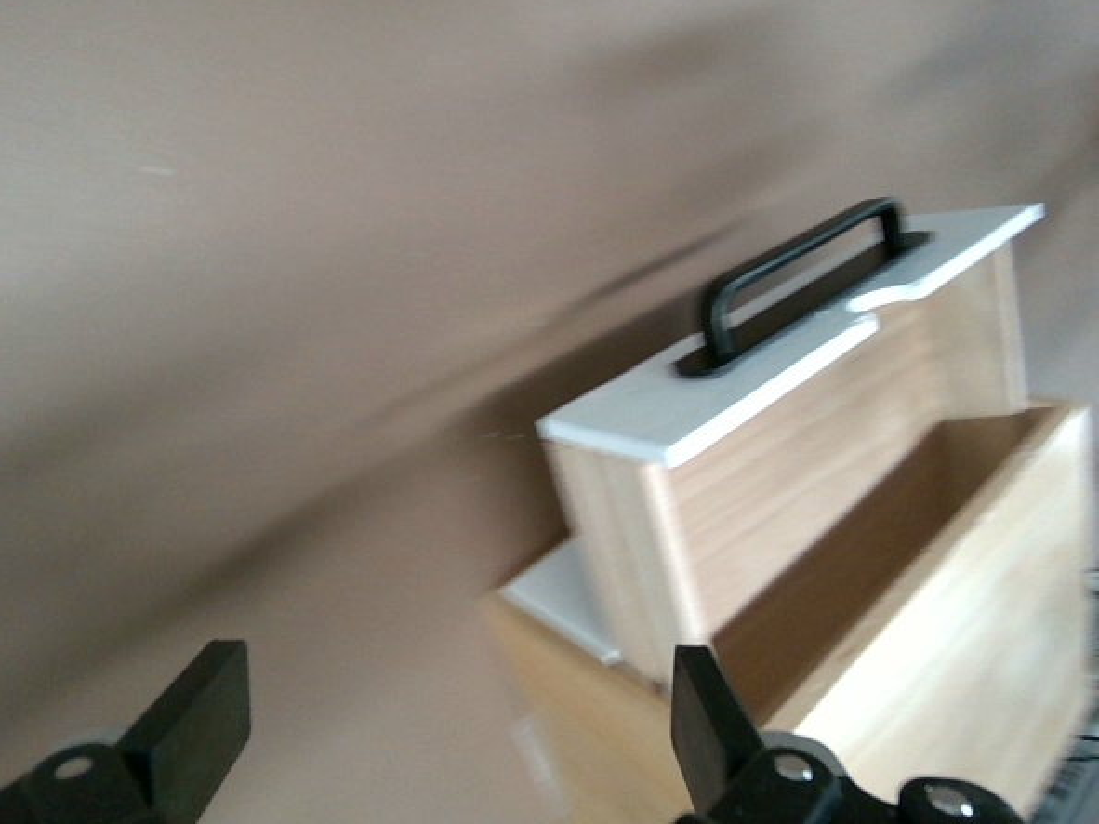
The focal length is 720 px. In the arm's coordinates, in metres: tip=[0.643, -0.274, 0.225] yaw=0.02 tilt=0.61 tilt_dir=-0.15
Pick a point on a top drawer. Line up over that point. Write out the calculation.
Top drawer: at (802, 350)
Going straight down, the gripper lands at: (227, 451)
Offset right in the picture ≈ 0.204 m
Offset up in the picture ≈ 0.046 m
Picture right, in the arm's axes = (cos(yaw), sin(yaw)) = (cos(0.02), sin(0.02)) = (1.000, 0.020)
Picture up, in the arm's axes = (-sin(yaw), cos(yaw)) = (-0.020, 1.000)
Move = offset right × picture right + offset up × picture up = 0.204 × (1.000, 0.020) + 0.046 × (-0.020, 1.000) = (0.203, 0.050) m
Target = tip + move = (0.643, -0.274) + (0.203, 0.050) = (0.846, -0.224) m
Distance to move = √(0.203² + 0.050²) = 0.209 m
Lined up to begin with (within 0.02 m)? 0.209 ≥ 0.02, so no
